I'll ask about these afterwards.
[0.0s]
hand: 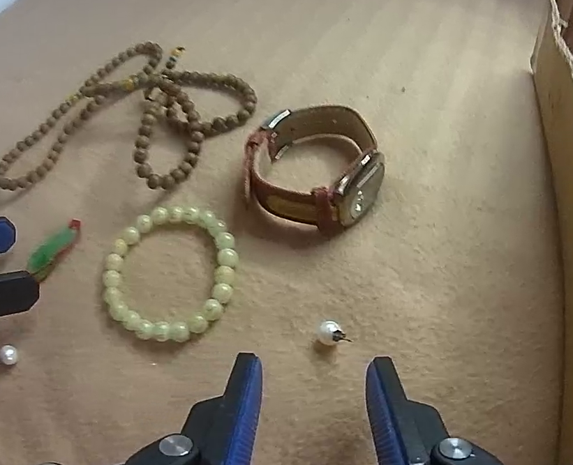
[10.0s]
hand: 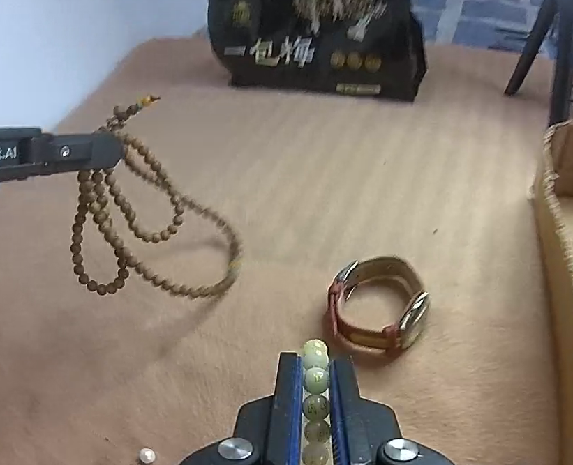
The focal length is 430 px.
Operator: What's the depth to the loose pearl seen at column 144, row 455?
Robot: 20.8 centimetres from the camera.
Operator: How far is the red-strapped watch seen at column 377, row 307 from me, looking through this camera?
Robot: Estimated at 25.2 centimetres.
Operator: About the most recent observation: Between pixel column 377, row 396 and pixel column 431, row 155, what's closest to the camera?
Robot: The closer one is pixel column 377, row 396.
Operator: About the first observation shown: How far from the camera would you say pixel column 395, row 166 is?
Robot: About 18.7 centimetres from the camera.
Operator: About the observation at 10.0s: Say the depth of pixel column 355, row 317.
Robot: Its depth is about 25.1 centimetres.
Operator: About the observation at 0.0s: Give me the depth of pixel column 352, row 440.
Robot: The depth is 12.7 centimetres.
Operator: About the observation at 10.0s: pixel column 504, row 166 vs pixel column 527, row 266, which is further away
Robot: Pixel column 504, row 166, it's more distant.
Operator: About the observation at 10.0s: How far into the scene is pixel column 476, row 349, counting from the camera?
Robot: 21.8 centimetres from the camera.
